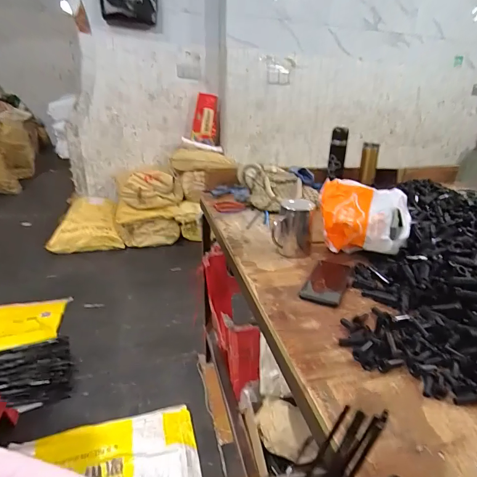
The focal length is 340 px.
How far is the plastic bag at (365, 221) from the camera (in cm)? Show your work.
Endpoints: (322, 218), (411, 218)
Real size ≈ 20.6 cm
Apparent size = 411 − 322 = 89 px
Depth = focal length × real size ÷ apparent size = 340 × 20.6 ÷ 89 = 78.7 cm
